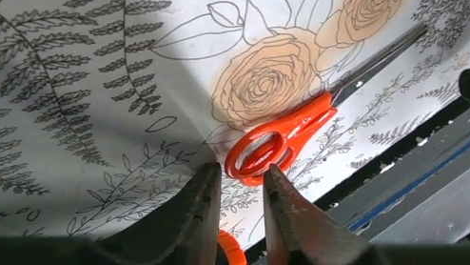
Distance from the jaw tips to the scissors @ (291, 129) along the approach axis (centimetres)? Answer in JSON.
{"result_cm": 1.3}
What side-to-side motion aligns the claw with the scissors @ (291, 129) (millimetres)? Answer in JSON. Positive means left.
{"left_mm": -20}
